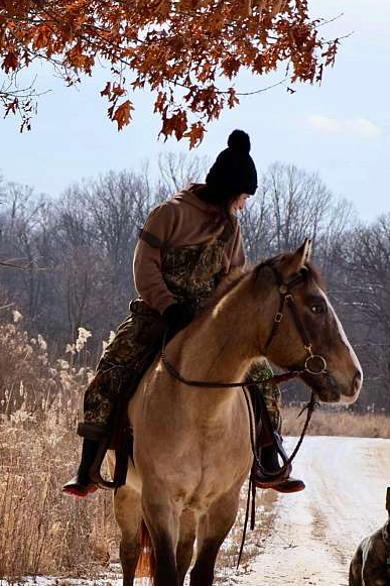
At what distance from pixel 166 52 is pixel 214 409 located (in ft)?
7.53

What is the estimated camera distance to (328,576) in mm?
21451

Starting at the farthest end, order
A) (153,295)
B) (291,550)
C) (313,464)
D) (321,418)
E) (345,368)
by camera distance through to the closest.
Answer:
(321,418)
(313,464)
(291,550)
(153,295)
(345,368)

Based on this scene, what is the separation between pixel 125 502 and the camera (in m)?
13.7

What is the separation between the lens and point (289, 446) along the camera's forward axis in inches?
1971

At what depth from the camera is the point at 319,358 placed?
1063cm

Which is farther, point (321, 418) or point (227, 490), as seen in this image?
point (321, 418)

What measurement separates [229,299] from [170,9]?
5.20 feet

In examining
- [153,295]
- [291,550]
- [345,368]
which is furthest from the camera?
[291,550]

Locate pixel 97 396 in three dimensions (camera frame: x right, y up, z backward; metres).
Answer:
(-0.59, -0.63, -13.07)

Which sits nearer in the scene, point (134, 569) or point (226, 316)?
point (226, 316)

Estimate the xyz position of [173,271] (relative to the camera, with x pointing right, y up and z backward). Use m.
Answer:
(-0.13, 0.13, -12.88)

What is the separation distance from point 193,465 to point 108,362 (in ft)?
5.26

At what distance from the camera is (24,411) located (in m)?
23.9

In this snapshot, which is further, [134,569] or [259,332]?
[134,569]

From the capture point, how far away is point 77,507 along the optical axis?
20388 mm

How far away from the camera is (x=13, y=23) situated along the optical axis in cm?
1243

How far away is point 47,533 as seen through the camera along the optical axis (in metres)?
18.7

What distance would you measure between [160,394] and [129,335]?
1.23m

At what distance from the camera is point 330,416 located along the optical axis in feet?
243

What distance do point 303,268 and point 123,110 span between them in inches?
85.6

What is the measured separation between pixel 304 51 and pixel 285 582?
891 cm

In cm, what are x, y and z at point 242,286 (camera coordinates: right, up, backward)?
(25, 3, -1159)
